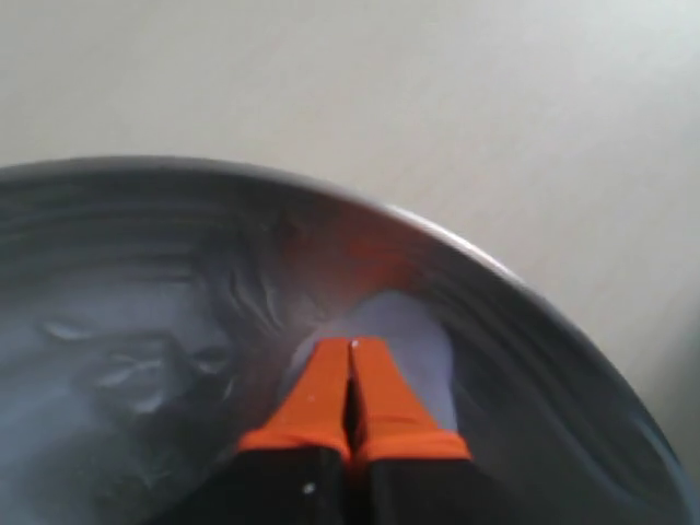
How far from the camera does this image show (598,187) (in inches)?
5.89

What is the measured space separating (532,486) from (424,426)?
0.069m

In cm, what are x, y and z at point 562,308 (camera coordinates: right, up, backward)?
(5.7, -1.9, -14.3)

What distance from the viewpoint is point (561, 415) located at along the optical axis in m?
0.134

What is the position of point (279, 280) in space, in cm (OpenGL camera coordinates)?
(-1.6, -1.0, -12.8)

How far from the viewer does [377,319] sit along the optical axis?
131 millimetres

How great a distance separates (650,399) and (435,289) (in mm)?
67

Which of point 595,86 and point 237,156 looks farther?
point 595,86

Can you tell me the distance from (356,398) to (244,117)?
0.074m

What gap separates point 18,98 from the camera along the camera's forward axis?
123 millimetres

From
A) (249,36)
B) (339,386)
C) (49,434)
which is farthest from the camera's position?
(249,36)

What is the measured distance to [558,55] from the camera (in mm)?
153

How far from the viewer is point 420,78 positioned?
14.4 cm

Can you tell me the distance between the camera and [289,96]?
0.136m

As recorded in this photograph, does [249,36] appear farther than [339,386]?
Yes

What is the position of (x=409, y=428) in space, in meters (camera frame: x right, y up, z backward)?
(0.009, -0.029, -0.082)

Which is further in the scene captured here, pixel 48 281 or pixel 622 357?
pixel 622 357

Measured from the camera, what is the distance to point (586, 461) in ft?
0.441

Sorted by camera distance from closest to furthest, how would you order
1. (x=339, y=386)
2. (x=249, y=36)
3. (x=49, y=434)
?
1. (x=339, y=386)
2. (x=49, y=434)
3. (x=249, y=36)

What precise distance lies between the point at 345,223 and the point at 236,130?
0.035 meters

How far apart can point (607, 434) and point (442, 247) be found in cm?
6.1

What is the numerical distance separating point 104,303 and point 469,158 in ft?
0.316

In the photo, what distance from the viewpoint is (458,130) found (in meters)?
0.144
